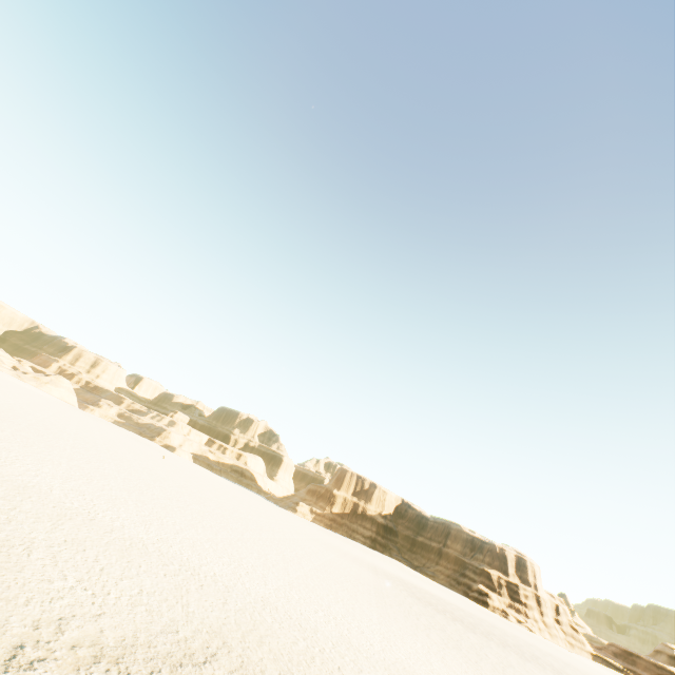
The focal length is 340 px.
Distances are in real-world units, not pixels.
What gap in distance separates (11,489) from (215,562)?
19.6 feet

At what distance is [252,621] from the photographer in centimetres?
766

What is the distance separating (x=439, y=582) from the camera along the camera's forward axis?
71875 mm

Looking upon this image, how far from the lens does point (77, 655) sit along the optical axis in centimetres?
414

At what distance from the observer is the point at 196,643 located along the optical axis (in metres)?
5.67

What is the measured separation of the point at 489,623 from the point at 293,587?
41483 mm

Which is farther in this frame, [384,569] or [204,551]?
[384,569]

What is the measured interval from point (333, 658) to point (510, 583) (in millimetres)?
84623

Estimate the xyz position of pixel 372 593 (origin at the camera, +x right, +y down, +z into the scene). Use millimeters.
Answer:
(2113, 15298, 20188)

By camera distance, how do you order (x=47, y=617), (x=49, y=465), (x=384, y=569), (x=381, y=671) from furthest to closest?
(x=384, y=569) > (x=49, y=465) > (x=381, y=671) > (x=47, y=617)

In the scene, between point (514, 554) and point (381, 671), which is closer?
point (381, 671)

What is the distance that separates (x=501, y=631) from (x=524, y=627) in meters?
35.3

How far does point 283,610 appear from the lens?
945cm

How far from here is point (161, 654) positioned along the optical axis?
4.95 metres

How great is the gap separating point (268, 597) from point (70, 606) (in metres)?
6.41

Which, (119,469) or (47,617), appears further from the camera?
(119,469)

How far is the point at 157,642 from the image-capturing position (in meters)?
5.18

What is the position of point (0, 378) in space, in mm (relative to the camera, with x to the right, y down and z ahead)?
(-59532, 7174, 59625)

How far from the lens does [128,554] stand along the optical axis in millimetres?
8086

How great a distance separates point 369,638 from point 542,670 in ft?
69.6

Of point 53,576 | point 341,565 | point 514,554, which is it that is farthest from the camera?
point 514,554

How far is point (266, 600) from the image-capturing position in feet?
31.4

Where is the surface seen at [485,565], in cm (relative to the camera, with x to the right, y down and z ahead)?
(3191, 4918, 7269)
